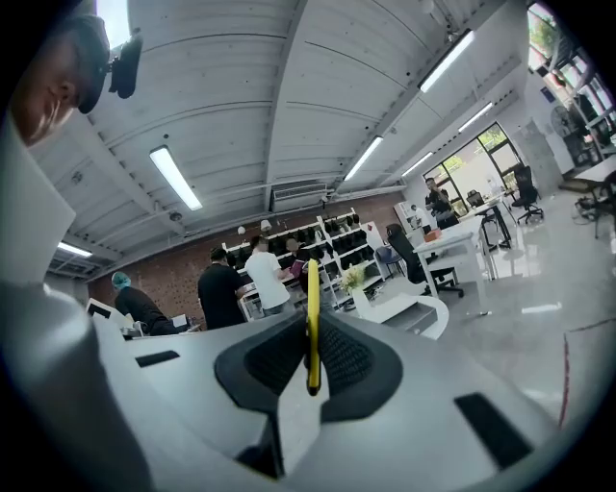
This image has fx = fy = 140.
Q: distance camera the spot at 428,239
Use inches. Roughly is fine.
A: Its depth is about 52 in.
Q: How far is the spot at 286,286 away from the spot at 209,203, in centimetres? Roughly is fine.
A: I'd say 220 cm.
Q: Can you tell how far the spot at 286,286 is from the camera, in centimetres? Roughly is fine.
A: The depth is 248 cm.
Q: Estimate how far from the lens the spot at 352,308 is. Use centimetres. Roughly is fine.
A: Roughly 249 cm from the viewpoint.
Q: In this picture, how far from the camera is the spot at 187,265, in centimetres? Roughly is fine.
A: It's roughly 253 cm from the lens.
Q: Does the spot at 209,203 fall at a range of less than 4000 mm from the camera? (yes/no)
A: Yes.
